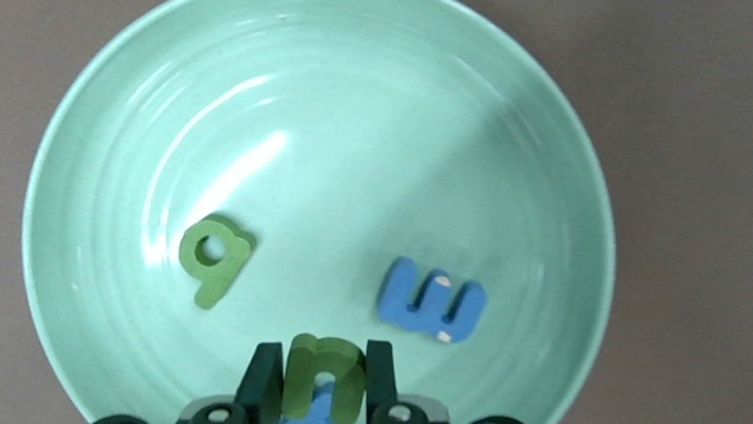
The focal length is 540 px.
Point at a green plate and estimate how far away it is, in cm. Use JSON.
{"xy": [340, 109], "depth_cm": 19.3}
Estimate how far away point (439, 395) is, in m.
0.212
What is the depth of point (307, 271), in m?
0.206
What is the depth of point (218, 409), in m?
0.120
